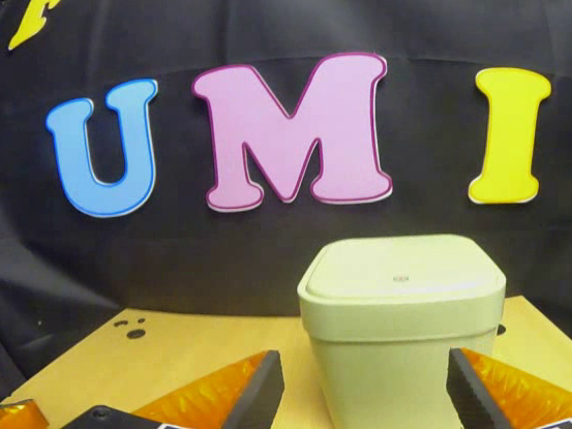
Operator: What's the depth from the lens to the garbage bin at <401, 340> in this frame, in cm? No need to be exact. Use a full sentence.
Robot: The depth of the garbage bin at <401, 340> is 25 centimetres.
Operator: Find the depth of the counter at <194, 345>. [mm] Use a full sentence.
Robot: From the lens, the counter at <194, 345> is about 690 millimetres away.
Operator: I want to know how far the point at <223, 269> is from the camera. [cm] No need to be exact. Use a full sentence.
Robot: The point at <223, 269> lies at roughly 72 centimetres from the camera.
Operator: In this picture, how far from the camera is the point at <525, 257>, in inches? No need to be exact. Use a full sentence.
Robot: The distance between the lens and the point at <525, 257> is 23 inches.
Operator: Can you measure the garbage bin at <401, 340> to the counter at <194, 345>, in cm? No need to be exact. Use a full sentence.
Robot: From the garbage bin at <401, 340> to the counter at <194, 345> it is 58 centimetres.
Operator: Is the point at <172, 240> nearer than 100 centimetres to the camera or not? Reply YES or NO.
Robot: YES.
